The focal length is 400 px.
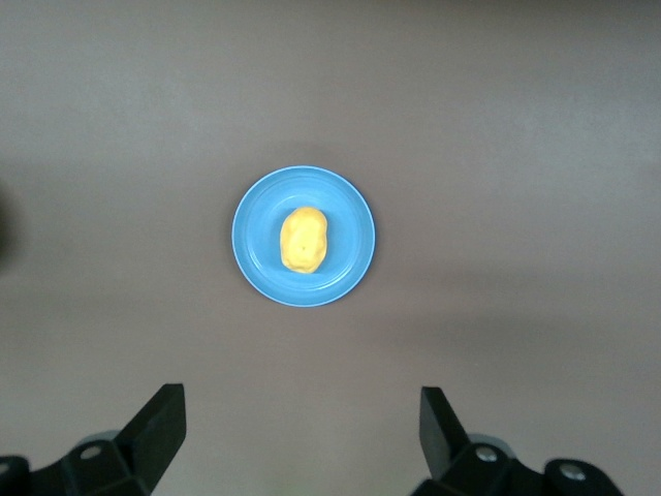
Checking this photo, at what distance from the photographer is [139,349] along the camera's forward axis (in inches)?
24.05

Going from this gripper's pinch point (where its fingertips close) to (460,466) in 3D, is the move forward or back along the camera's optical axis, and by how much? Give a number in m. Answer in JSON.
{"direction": "back", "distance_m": 0.063}

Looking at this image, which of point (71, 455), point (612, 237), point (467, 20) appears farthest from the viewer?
point (612, 237)

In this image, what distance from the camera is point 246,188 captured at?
0.570m

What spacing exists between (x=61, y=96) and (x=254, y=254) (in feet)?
1.133

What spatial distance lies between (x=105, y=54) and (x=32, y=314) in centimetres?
39.9

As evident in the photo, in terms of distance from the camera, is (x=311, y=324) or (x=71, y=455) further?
(x=311, y=324)

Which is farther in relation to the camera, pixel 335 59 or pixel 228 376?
pixel 228 376

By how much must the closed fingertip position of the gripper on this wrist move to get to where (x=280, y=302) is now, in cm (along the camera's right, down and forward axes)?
(-6.6, 1.6, 41.6)

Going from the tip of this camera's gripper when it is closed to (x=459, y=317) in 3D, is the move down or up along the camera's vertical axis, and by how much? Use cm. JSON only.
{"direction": "down", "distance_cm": 4.3}

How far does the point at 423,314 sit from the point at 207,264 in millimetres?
331

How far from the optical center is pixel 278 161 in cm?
56.4

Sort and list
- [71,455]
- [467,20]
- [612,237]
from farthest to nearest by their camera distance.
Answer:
[612,237], [467,20], [71,455]

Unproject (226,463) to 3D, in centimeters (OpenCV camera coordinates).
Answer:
(-17.2, 34.6, 64.3)

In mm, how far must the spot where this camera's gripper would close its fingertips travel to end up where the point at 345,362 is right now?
463

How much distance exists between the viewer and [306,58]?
0.541m

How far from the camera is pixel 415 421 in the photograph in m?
0.628

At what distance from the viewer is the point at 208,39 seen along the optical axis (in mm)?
537

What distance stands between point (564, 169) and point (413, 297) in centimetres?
28.0

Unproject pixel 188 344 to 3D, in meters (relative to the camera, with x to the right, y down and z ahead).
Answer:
(-0.221, 0.145, 0.609)

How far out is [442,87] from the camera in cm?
54.7

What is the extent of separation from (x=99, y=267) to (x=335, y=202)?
1.190 feet

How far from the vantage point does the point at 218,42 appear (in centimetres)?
53.8

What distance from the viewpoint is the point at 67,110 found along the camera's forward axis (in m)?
0.553

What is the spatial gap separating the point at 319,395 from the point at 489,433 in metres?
0.277

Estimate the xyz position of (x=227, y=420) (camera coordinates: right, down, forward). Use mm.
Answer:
(-167, 270, 629)

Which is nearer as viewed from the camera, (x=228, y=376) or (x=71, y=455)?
(x=71, y=455)
